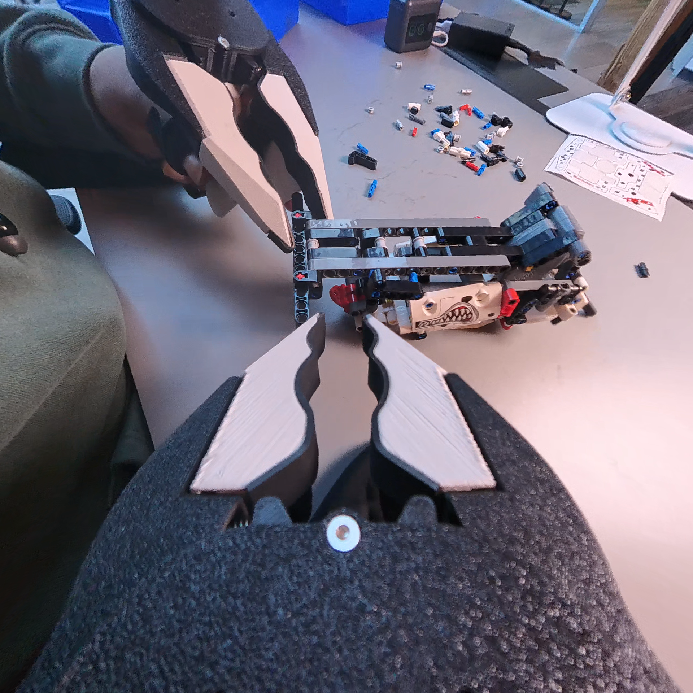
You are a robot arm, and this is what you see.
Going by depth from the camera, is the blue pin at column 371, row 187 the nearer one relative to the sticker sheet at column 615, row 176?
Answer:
Yep
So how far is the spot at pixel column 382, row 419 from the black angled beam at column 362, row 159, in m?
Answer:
0.331 m
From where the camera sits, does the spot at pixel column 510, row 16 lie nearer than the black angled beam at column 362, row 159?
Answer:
Nope
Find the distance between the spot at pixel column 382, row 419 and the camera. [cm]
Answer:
7.9 cm
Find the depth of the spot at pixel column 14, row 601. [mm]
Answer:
124 mm
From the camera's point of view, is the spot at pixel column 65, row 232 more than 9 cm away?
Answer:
Yep
